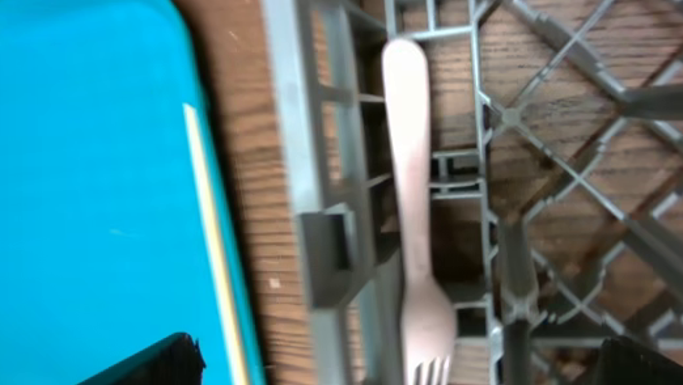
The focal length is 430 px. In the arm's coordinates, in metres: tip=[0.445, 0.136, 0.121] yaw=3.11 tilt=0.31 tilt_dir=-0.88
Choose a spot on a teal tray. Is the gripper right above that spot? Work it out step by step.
Teal tray: at (104, 252)
Spot straight below the gripper: (450, 226)
Error right in the image ≈ -0.219 m
Error up in the image ≈ -0.032 m
Image right, in the arm's axes = (cos(yaw), sin(yaw)) = (cos(3.11), sin(3.11)) = (-1.000, 0.032)
Image up, in the arm's axes = (-sin(yaw), cos(yaw)) = (-0.032, -1.000)
Move = error right × image right + error up × image up = -0.219 × (-1.000, 0.032) + (-0.032) × (-0.032, -1.000) = (0.220, 0.025) m
Goal = tip + move = (0.445, 0.136) + (0.220, 0.025) = (0.665, 0.161) m
Length of the move = √(0.220² + 0.025²) = 0.221 m
Lined up (within 0.02 m)? 0.221 ≥ 0.02, so no
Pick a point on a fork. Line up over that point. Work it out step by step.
Fork: at (429, 317)
Spot straight below the gripper: (450, 226)
Error right in the image ≈ -0.003 m
Error up in the image ≈ -0.027 m
Image right, in the arm's axes = (cos(yaw), sin(yaw)) = (cos(3.11), sin(3.11)) = (-1.000, 0.032)
Image up, in the arm's axes = (-sin(yaw), cos(yaw)) = (-0.032, -1.000)
Move = error right × image right + error up × image up = -0.003 × (-1.000, 0.032) + (-0.027) × (-0.032, -1.000) = (0.004, 0.027) m
Goal = tip + move = (0.445, 0.136) + (0.004, 0.027) = (0.449, 0.163) m
Length of the move = √(0.004² + 0.027²) = 0.027 m
Already lined up (within 0.02 m)? 0.027 ≥ 0.02, so no
